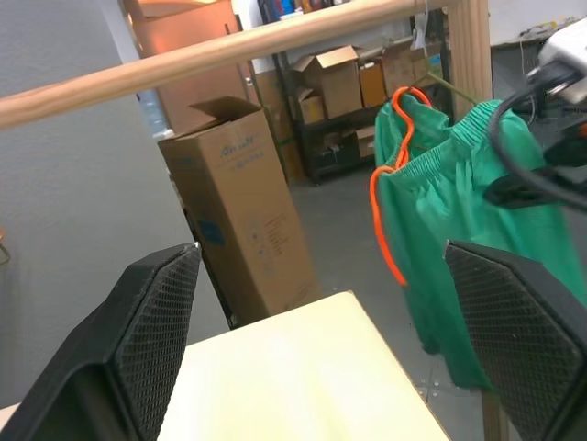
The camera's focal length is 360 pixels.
how far is the spot at pixel (149, 77) from the rail @ (184, 64) in real life
1.4 in
Which is closer: the shorts @ (459, 211), the spot at pixel (361, 321)?
The shorts @ (459, 211)
distance from camera to the spot at pixel (138, 284)?
2.9 in
